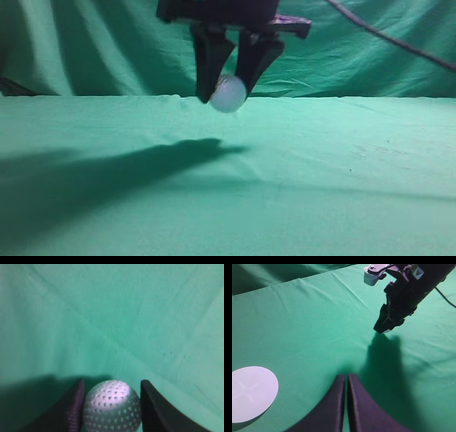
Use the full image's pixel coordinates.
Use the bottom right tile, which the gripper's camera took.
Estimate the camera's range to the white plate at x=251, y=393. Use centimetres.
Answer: 33.6 cm.
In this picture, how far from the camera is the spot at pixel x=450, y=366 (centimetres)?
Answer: 37.3 cm.
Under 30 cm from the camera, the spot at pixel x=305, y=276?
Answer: No.
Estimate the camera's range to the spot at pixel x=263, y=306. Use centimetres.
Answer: 54.3 cm.
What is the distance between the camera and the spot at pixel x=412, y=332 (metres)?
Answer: 0.447 m.
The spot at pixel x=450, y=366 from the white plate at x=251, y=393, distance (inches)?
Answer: 16.2 in.
